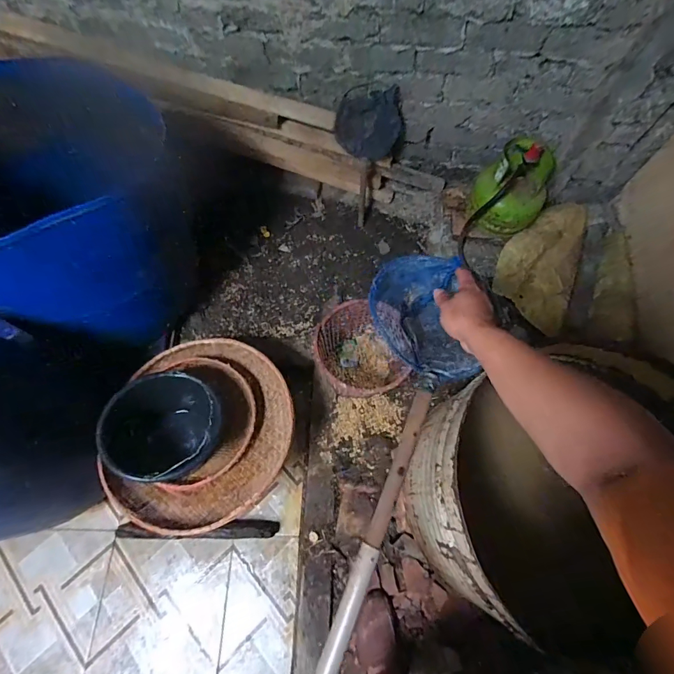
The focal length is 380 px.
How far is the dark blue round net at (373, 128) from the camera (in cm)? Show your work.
Endpoints: (372, 90), (372, 163)
Physical size: about 26.7 cm
Apparent size = 163 - 90 = 73 px
Depth = focal length * physical size / apparent size = 380 * 26.7 / 73 = 139.0 cm
